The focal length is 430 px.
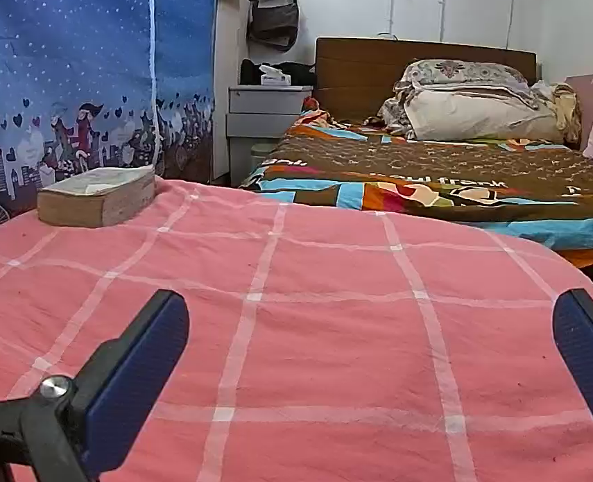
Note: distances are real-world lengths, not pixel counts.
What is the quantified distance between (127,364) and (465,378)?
172mm

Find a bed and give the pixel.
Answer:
[442, 177]

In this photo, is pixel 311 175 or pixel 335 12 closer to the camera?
pixel 311 175

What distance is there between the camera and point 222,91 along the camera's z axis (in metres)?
2.13

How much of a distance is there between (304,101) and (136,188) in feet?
6.53

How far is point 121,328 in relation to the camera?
24.1cm

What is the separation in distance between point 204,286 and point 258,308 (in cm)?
4.7

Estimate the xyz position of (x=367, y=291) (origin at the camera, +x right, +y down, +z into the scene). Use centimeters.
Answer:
(4.6, 3.3, 27.6)

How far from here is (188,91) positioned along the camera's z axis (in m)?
1.55

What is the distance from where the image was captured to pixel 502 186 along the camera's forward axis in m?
1.07

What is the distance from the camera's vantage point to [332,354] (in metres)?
0.22

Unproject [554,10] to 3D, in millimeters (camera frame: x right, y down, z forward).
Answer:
(1582, -1407, 2011)

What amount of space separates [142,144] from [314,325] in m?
1.15

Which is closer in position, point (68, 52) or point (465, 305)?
point (465, 305)

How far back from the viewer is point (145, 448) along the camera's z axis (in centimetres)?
16.4

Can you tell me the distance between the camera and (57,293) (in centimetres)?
26.5

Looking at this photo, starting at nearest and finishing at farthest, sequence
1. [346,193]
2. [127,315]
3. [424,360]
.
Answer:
[424,360] < [127,315] < [346,193]

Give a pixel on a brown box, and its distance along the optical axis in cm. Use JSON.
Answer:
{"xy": [95, 193], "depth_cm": 37.8}

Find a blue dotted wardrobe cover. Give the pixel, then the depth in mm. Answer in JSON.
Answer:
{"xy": [40, 10], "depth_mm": 700}

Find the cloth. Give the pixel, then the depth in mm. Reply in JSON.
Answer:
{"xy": [345, 357], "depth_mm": 216}

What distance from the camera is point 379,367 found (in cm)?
20.6
